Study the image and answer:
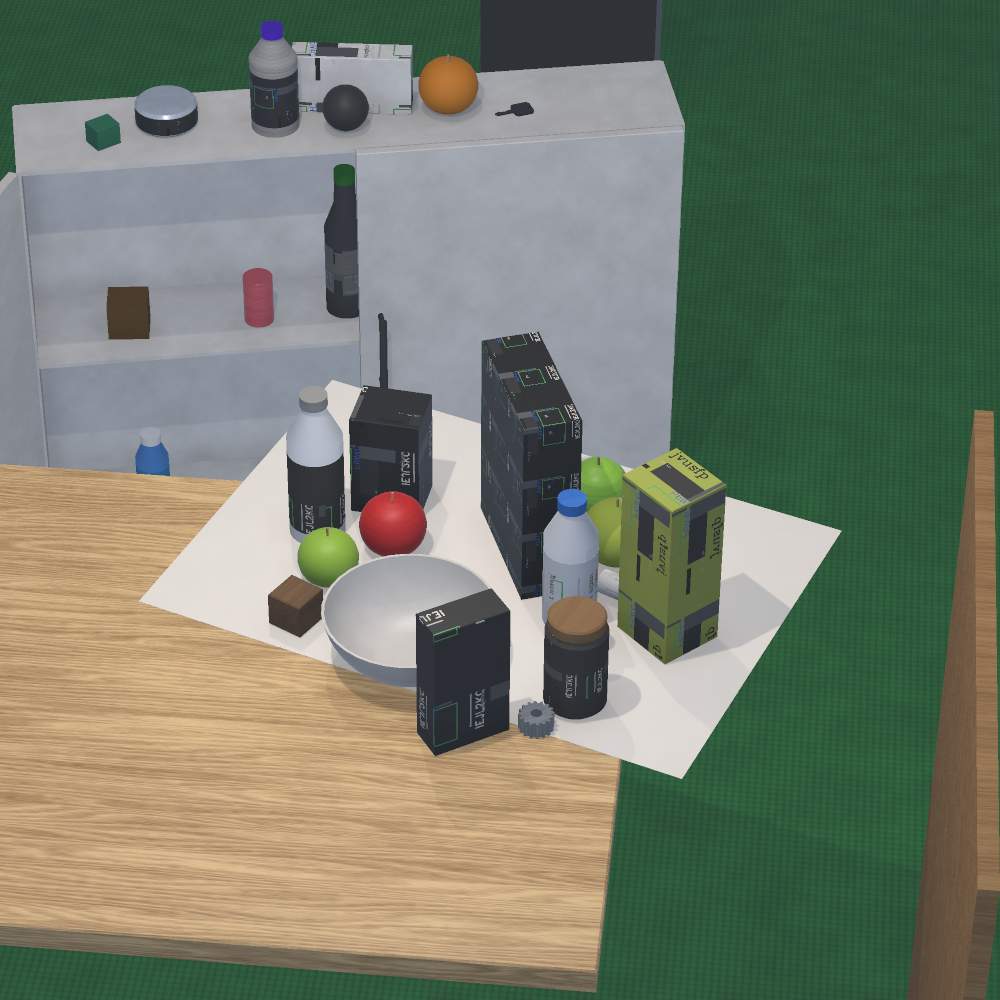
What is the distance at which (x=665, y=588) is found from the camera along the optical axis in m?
3.531

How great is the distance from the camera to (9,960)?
440.3cm

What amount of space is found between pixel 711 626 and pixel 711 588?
53mm

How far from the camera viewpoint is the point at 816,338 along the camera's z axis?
546.7 centimetres

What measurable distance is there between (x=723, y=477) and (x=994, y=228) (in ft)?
2.687

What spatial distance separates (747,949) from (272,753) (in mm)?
1134

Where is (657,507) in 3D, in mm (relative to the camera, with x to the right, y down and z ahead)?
(157, 7, 3483)

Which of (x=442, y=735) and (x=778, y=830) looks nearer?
(x=442, y=735)

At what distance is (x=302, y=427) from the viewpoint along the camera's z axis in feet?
11.998

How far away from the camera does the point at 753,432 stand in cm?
527.5

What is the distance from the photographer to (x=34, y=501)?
3.795 meters

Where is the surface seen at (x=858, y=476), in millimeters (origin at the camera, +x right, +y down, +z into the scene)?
(534, -35, 5192)

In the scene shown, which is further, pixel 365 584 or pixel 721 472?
pixel 721 472

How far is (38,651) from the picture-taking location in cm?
360.1

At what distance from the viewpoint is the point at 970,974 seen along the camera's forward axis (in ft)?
10.459

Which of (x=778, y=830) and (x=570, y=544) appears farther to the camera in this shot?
(x=778, y=830)

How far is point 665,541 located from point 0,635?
0.702m
